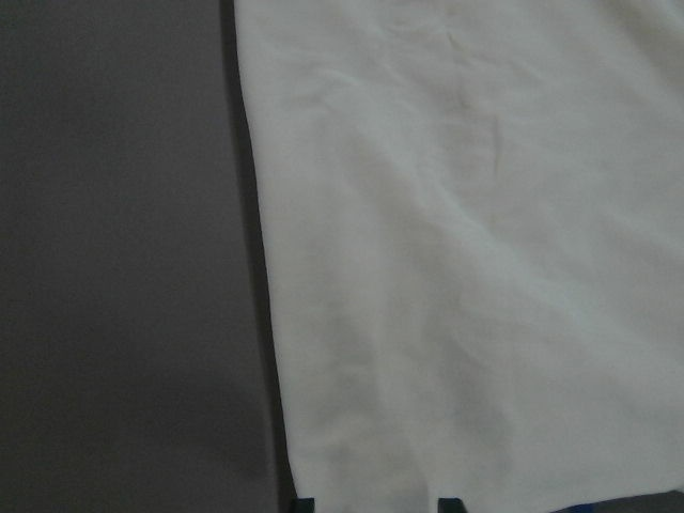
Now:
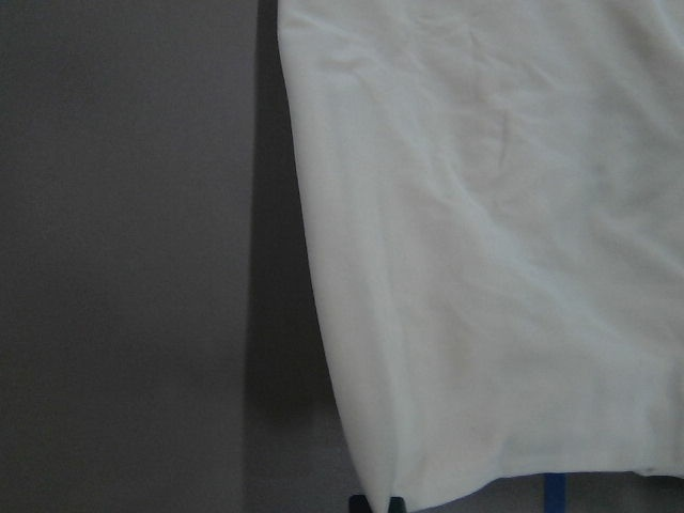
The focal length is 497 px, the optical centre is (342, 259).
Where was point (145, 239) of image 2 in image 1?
[120, 295]
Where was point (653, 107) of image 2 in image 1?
[656, 91]
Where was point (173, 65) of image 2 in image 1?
[134, 106]
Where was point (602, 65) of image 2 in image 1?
[595, 53]
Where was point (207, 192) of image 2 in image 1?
[182, 237]
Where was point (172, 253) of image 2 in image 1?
[150, 306]
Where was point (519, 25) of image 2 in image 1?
[500, 20]
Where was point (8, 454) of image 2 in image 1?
out of view
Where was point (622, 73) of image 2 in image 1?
[618, 58]
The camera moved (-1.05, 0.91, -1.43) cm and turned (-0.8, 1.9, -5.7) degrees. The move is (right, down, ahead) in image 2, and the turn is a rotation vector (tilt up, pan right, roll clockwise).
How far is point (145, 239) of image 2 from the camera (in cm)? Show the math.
Match in image 1: (120, 295)
Lens distortion: small
Without the rotation = (120, 295) rotated by (0.8, -1.9, 5.7) degrees = (98, 265)
Disparity in x = 98 - 145 = -47 px
Pixels from centre = 98 - 342 = -244 px
Depth = (focal length · move right - pixels from centre · move ahead) / disparity = (497 · (-1.05) - (-244) · (-1.43)) / (-47) = (-521.85 - 348.92) / (-47) = -870.77 / (-47) = 18.5 cm
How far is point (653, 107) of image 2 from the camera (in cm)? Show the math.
Match in image 1: (656, 91)
Lens distortion: small
Without the rotation = (656, 91) rotated by (0.8, -1.9, 5.7) degrees = (650, 118)
Disparity in y = 118 - 107 = 11 px
Pixels from centre = 118 - 259 = -141 px
Depth = (focal length · move down - pixels from centre · move ahead) / disparity = (497 · 0.91 - (-141) · (-1.43)) / 11 = (452.27 - 201.63) / 11 = 250.64 / 11 = 22.8 cm
